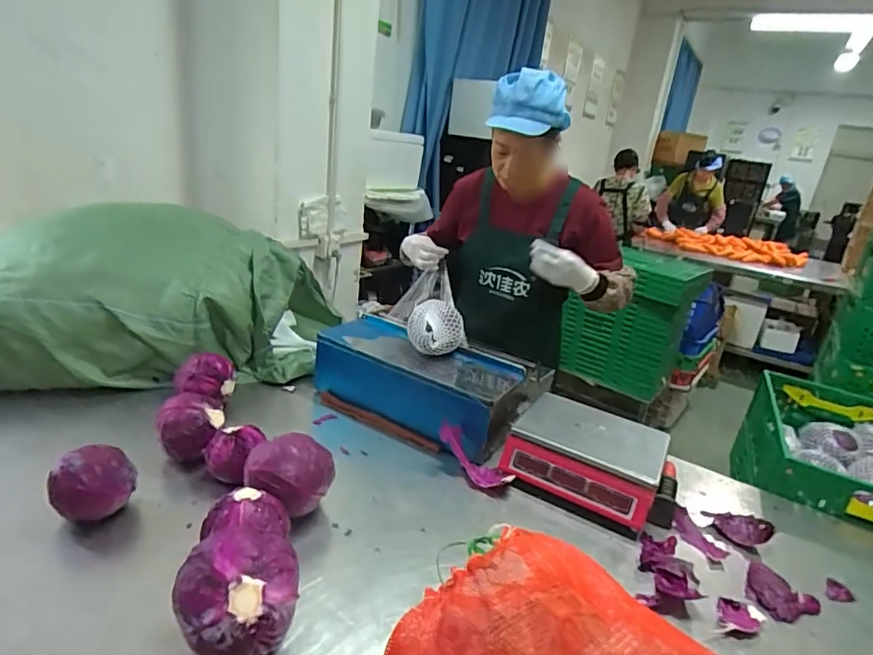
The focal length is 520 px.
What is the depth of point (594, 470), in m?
1.051
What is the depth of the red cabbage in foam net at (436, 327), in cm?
120.8
